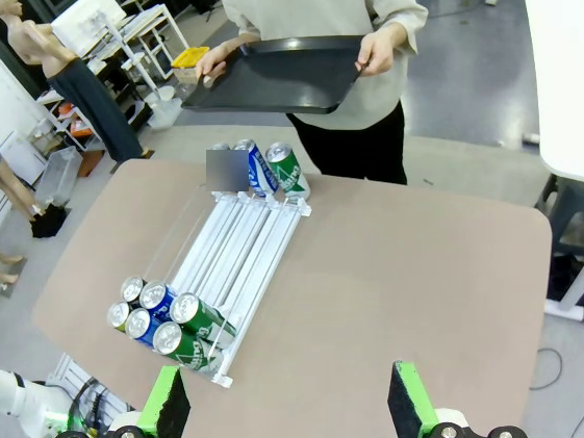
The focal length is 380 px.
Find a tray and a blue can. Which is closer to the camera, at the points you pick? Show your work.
Tray: at (287, 76), depth ≈ 70.0 cm
Blue can: at (157, 295), depth ≈ 57.8 cm
Depths: 57.8 < 70.0
Answer: blue can
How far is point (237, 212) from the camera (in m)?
0.807
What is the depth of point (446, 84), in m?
2.159
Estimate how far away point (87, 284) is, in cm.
87.7
